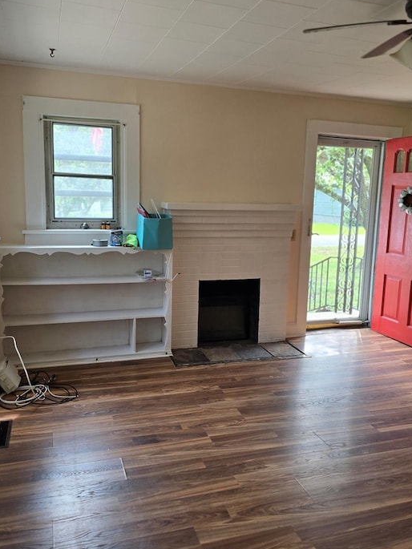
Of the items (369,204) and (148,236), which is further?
(369,204)

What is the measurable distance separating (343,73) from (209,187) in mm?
1475

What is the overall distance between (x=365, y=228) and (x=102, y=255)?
2990 millimetres

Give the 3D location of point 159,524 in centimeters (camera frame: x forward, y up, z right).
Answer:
(206, -113, -21)

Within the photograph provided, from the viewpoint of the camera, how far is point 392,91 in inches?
166

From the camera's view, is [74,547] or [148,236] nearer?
[74,547]

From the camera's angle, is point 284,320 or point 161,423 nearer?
point 161,423

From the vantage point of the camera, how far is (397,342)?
4.71 meters

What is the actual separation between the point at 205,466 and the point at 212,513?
368 millimetres

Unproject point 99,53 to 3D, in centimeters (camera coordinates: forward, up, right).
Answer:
(330, 162, -78)

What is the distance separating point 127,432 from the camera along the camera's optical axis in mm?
2821

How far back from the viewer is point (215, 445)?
271 centimetres

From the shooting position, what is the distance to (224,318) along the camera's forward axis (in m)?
4.59

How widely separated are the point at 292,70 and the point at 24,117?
218 cm

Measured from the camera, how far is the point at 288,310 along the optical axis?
4.78 m

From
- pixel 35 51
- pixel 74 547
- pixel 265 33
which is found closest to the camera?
pixel 74 547

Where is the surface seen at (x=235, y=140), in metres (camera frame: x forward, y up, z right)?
(4.28, 1.27, 0.28)

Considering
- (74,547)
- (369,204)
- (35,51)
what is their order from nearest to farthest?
(74,547) → (35,51) → (369,204)

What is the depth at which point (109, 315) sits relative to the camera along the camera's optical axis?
3.93 meters

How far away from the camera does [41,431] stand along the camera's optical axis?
281 centimetres

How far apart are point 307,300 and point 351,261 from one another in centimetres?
85

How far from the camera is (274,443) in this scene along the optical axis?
2.74 m

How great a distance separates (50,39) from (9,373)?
2357mm
